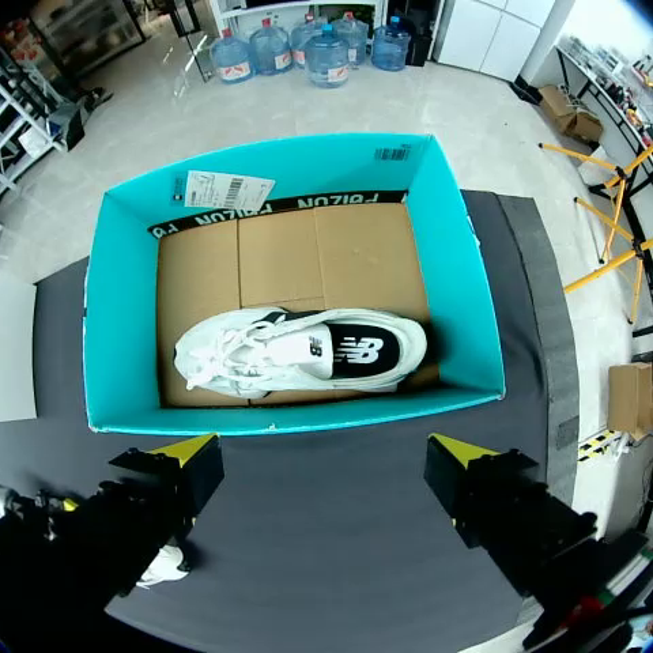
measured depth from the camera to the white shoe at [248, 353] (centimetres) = 28.8
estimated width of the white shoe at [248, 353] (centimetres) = 7.7
